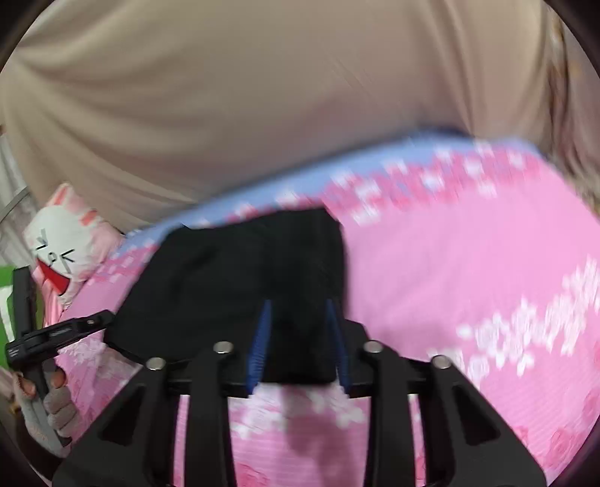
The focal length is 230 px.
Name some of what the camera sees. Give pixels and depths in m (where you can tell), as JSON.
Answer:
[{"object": "white rabbit plush pillow", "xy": [64, 247]}, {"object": "pants", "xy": [233, 281], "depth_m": 0.181}]

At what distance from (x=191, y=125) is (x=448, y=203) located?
412mm

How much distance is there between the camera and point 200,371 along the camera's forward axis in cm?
6.4

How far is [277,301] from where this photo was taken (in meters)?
0.162

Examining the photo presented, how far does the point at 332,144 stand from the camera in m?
0.395

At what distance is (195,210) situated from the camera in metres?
0.534

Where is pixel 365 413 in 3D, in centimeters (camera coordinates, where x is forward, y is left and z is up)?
(12.6, -4.9, -12.1)

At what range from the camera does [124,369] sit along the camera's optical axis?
227 millimetres

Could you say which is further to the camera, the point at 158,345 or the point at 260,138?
the point at 260,138

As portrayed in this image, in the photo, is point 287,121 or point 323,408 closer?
point 323,408

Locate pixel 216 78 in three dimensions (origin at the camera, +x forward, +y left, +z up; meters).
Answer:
(0.263, 0.121, 0.247)

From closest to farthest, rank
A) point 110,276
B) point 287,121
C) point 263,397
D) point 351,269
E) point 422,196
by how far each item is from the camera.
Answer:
point 263,397 → point 351,269 → point 422,196 → point 287,121 → point 110,276

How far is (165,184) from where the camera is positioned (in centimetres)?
47.5

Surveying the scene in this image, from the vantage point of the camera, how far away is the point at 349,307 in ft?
0.655

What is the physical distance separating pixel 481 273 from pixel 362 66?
1.046ft

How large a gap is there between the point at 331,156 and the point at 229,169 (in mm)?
203

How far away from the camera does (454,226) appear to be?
21.6cm

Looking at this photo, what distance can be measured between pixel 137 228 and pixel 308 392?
2.474 feet
